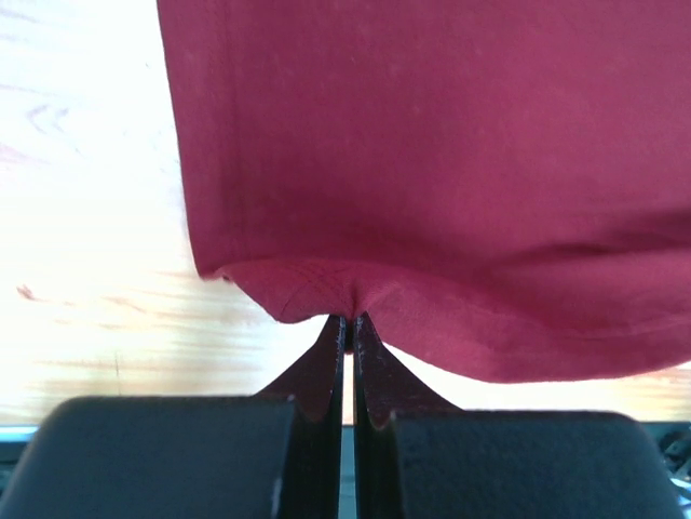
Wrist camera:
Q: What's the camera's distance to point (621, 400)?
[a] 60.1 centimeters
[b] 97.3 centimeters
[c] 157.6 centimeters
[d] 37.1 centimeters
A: [d]
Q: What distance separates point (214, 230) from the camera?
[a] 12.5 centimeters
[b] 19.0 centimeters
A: [b]
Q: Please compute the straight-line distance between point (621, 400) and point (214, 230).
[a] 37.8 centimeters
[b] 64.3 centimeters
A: [a]
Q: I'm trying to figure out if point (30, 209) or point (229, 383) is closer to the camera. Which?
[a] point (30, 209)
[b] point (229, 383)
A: [a]
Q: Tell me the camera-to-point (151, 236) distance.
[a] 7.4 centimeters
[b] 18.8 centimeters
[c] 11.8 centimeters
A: [b]
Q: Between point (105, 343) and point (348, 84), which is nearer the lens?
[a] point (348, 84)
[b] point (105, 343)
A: [a]
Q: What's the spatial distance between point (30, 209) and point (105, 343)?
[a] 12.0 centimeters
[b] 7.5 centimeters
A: [b]
